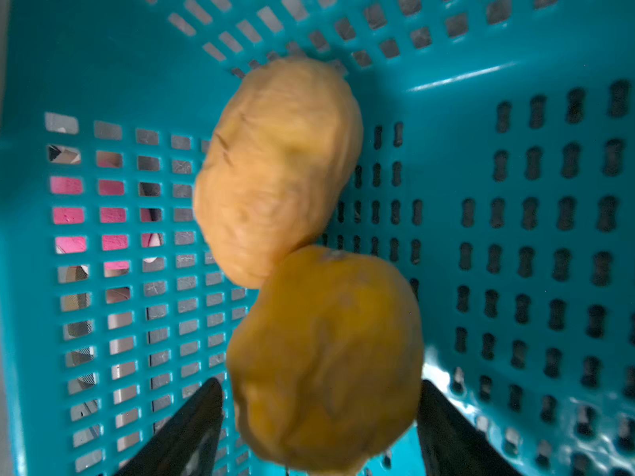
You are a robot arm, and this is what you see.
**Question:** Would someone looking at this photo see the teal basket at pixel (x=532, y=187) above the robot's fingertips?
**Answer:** yes

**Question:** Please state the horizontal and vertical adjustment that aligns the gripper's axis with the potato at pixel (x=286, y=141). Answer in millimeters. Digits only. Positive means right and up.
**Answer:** -12, 76

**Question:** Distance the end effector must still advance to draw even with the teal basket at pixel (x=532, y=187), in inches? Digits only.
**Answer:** 0.8

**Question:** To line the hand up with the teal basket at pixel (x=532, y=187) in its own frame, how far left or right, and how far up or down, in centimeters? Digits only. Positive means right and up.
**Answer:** 6.6, 6.4

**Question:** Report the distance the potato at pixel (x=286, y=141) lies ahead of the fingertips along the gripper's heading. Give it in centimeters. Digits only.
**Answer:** 2.6

